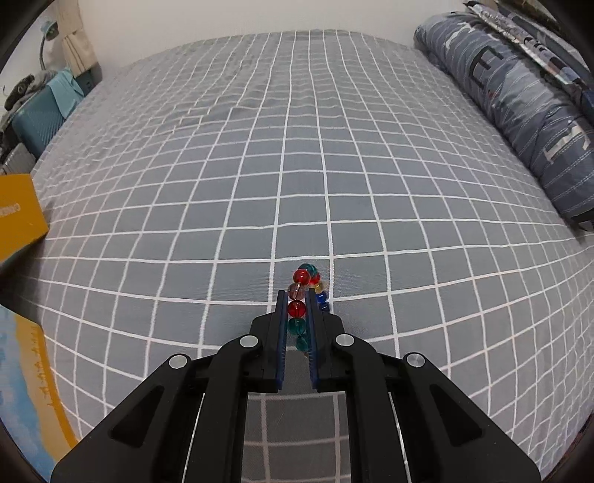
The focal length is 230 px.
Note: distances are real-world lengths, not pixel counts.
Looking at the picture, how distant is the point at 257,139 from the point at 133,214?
0.637ft

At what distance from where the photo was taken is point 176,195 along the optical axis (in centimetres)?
23.7

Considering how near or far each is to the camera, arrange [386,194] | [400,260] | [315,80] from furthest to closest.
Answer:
[315,80], [386,194], [400,260]

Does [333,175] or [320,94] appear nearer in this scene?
[333,175]

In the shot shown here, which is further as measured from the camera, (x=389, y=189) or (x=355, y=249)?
(x=389, y=189)

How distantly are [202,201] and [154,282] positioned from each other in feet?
0.33

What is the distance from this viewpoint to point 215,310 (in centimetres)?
16.8

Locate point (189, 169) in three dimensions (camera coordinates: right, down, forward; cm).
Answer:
(-13.7, -9.6, 26.2)

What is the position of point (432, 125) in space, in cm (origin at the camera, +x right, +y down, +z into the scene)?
(26.8, -23.2, 34.3)

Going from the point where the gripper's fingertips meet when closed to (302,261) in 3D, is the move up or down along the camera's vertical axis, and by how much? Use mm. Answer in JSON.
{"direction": "up", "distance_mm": 21}

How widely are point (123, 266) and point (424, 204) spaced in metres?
0.34

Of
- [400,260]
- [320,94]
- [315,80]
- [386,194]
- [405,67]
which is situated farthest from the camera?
[405,67]

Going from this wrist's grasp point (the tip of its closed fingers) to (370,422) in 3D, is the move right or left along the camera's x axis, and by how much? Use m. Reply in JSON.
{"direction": "right", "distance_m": 0.020}

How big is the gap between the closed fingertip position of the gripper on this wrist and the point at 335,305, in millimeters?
53

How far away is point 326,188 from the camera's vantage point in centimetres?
24.1

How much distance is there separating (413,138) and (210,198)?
32.2 cm

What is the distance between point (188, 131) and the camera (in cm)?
31.6

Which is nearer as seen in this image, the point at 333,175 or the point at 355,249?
the point at 355,249

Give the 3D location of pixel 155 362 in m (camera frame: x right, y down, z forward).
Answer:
(-0.113, 0.095, 0.141)

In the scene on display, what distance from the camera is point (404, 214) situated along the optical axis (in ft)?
0.73

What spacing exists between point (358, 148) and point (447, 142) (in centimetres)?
19.9

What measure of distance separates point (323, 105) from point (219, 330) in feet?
1.28

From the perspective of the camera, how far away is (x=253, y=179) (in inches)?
9.77

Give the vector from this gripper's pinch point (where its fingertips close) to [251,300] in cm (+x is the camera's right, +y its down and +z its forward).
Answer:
(-3.4, 0.9, 4.3)

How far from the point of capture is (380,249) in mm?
198

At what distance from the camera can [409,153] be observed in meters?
0.29

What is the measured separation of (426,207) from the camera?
0.747 ft
